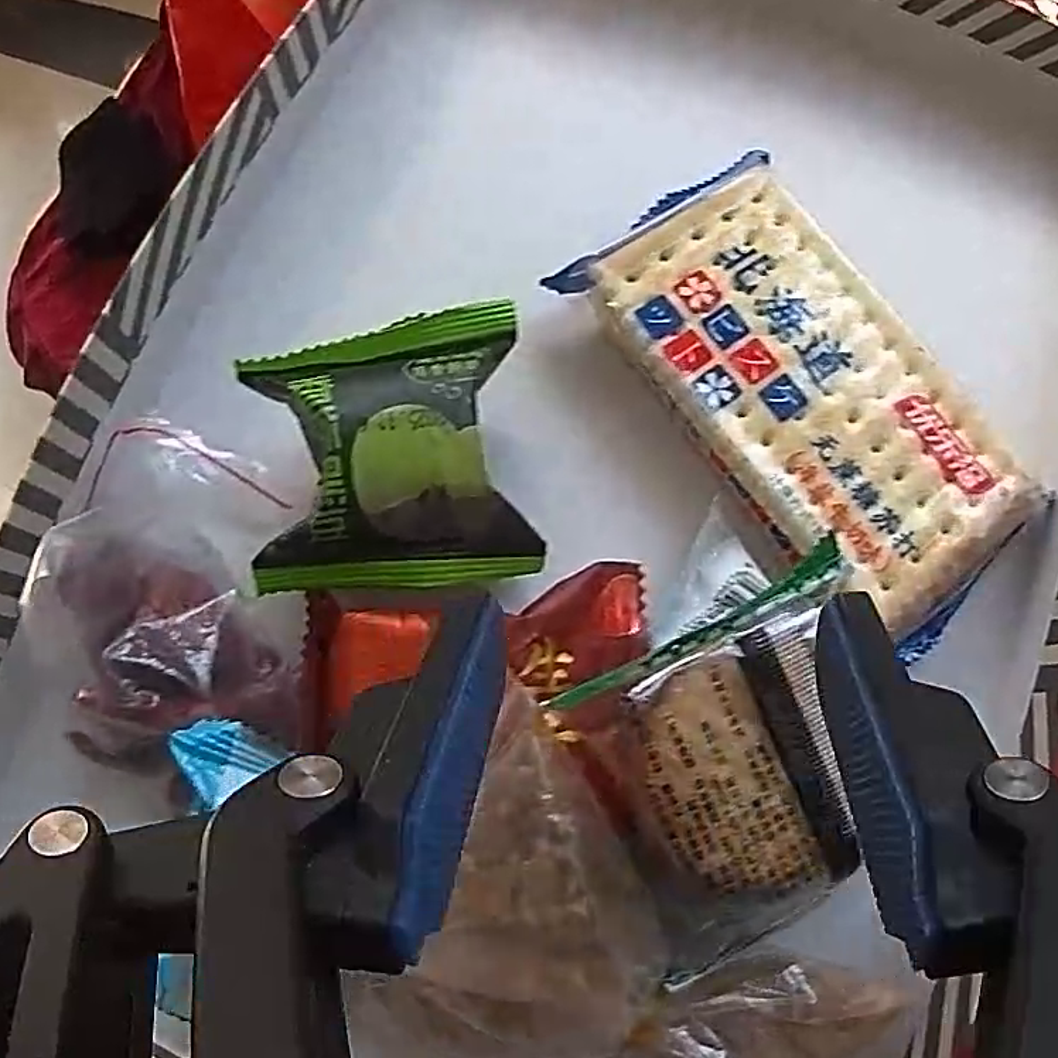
After flipping this image so top swaps with bottom, is the cracker pack on the left or right? Right.
If one sentence says the cracker pack is not left of centre and another says the cracker pack is not right of centre, which sentence is correct, the first or the second? The first.
